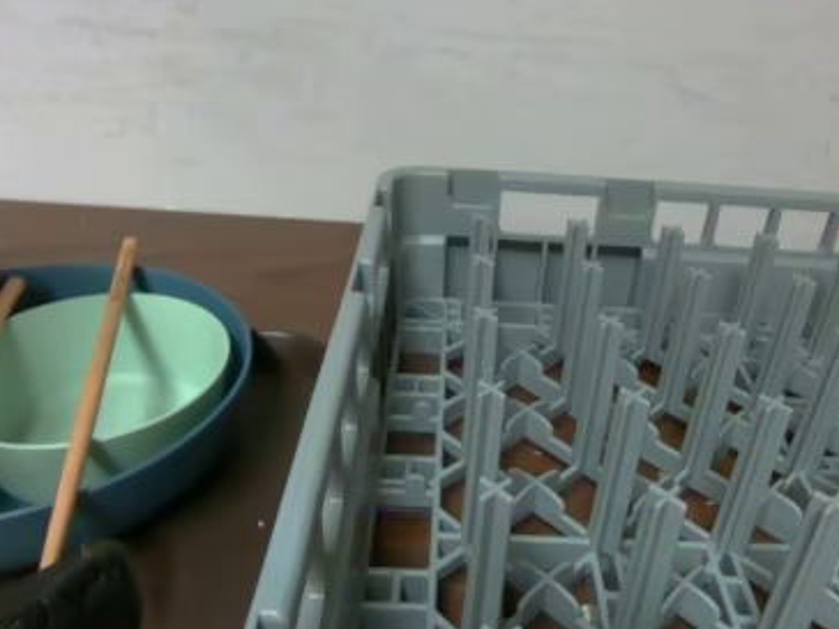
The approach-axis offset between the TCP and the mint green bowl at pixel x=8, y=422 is 22.1 centimeters.
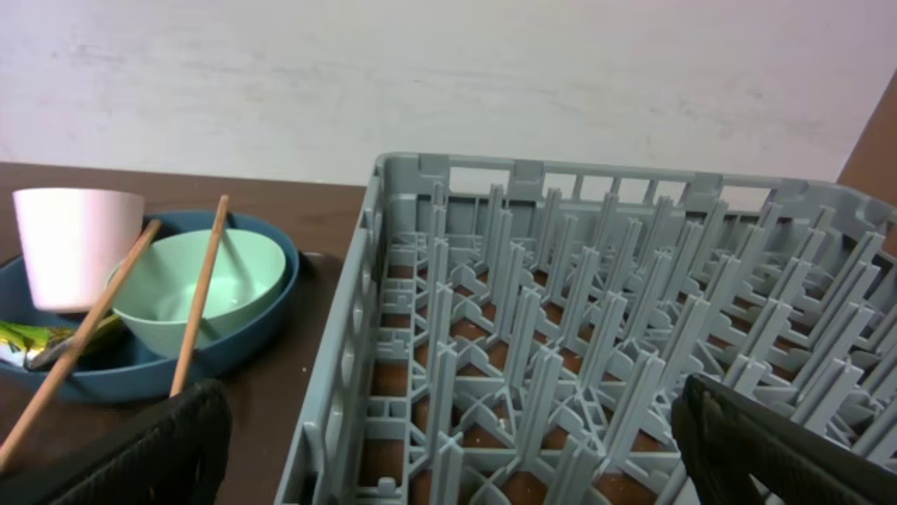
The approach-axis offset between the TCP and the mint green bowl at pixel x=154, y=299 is 22.7 centimeters.
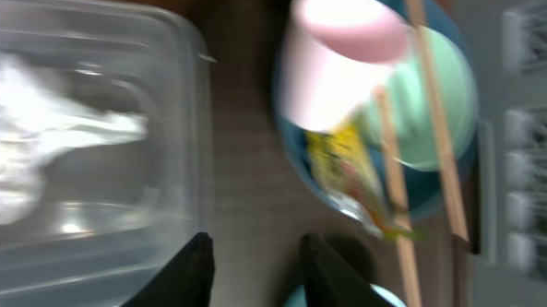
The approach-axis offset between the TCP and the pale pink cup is 12.4 centimeters.
